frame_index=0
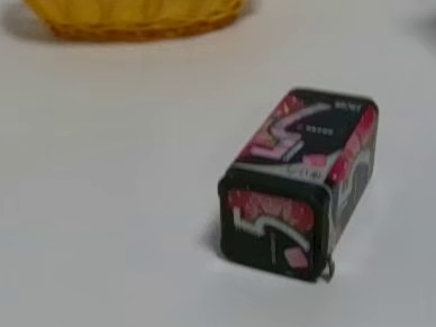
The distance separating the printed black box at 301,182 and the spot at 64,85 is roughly 224 millimeters.
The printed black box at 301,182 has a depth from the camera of 260 millimeters.
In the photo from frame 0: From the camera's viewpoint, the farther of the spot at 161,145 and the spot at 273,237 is the spot at 161,145.
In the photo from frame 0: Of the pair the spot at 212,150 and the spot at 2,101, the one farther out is the spot at 2,101.
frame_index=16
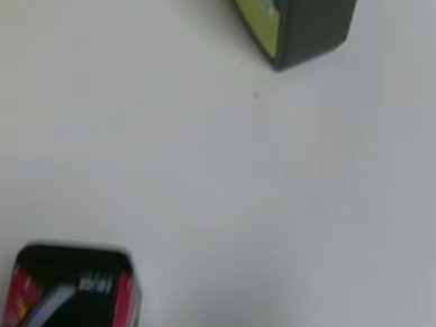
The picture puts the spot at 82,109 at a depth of 314 millimeters.
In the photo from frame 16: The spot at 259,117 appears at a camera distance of 312 millimeters.
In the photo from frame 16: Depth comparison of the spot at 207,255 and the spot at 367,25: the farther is the spot at 367,25.
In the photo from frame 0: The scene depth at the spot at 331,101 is 305 millimeters.
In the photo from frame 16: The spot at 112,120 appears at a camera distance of 312 millimeters.
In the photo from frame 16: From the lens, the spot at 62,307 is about 228 millimeters away.
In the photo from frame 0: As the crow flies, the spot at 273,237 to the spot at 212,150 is 103 millimeters.
